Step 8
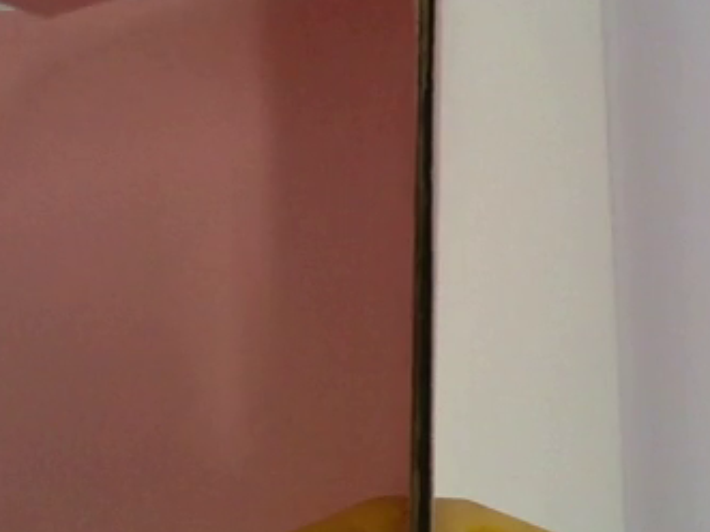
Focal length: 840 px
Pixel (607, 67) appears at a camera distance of 18 inches.
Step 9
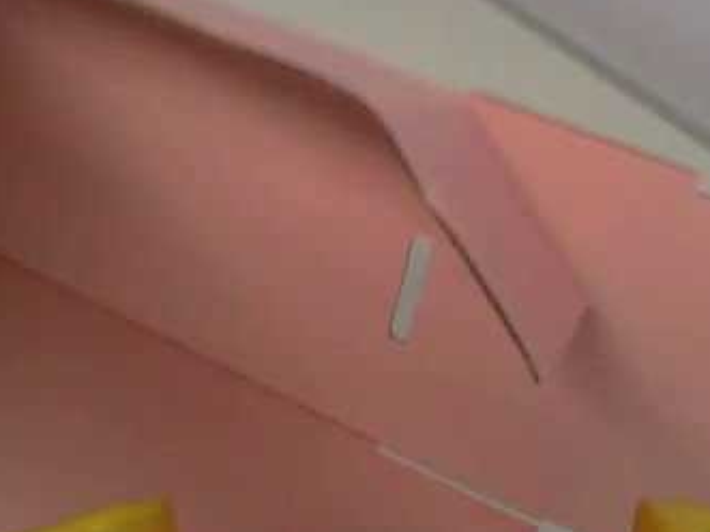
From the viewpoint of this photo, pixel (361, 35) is 22 inches away.
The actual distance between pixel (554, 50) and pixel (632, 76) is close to 2 inches.
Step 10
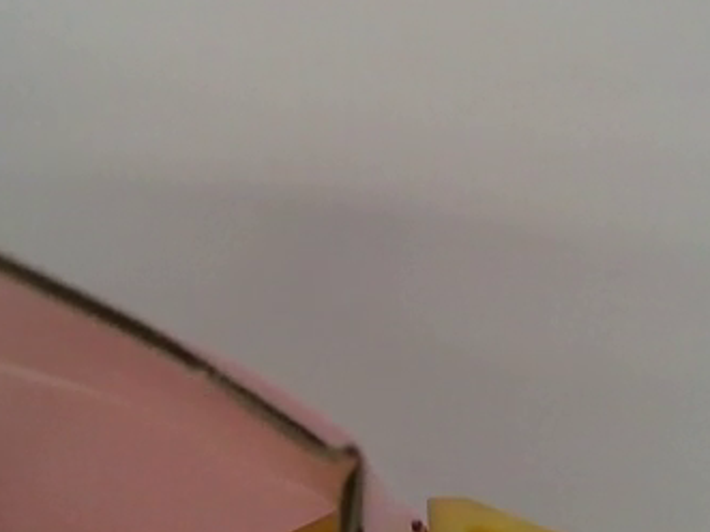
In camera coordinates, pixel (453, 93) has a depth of 13 inches.
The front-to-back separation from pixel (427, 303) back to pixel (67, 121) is 3 inches.
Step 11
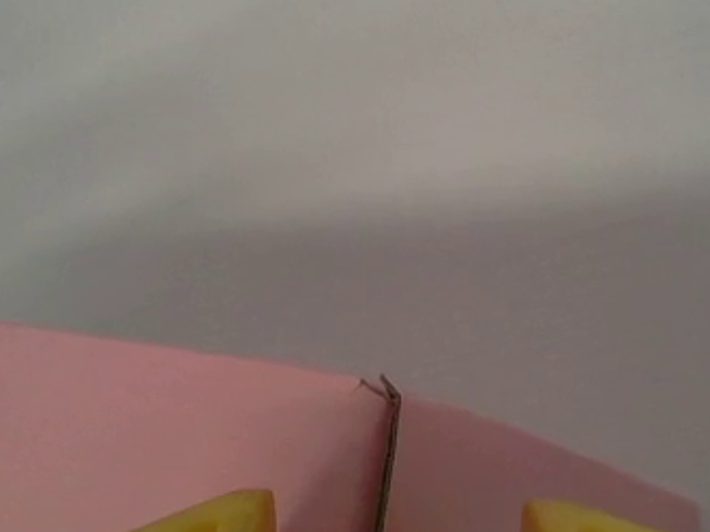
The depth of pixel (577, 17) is 8 inches.
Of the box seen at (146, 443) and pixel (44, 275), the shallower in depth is the box seen at (146, 443).
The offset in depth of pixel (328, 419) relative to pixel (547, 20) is -4 inches.
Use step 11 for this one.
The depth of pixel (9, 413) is 6 inches.
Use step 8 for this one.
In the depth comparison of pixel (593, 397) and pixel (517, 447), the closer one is pixel (517, 447).
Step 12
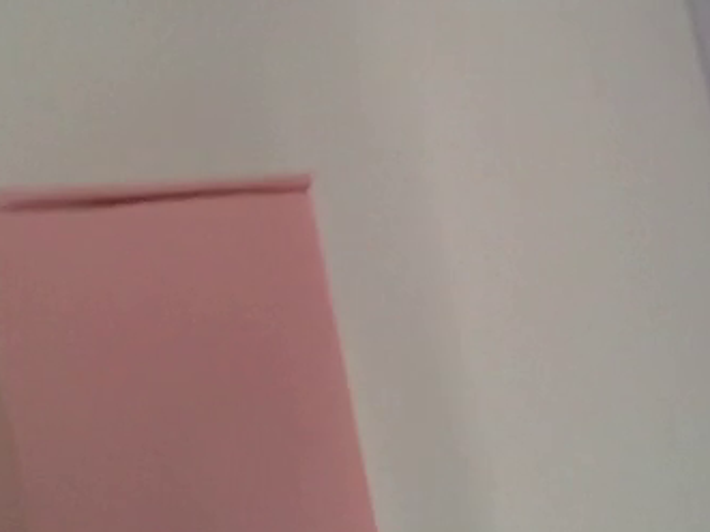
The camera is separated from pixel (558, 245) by 16 inches.
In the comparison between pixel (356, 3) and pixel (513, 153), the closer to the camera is pixel (356, 3).
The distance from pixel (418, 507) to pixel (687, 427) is 8 inches.
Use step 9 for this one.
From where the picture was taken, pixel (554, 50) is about 23 inches away.
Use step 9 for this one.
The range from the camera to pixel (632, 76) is 23 inches.
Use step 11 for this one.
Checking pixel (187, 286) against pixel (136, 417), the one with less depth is pixel (136, 417).
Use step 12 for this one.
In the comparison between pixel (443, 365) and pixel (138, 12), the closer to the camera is pixel (138, 12).
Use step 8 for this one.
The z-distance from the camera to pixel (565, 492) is 16 inches.
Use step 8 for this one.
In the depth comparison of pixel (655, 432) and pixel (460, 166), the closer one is pixel (460, 166).
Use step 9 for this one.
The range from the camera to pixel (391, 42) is 22 inches.
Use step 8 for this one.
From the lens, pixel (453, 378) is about 12 inches away.
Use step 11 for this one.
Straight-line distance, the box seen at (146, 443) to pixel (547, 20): 6 inches.
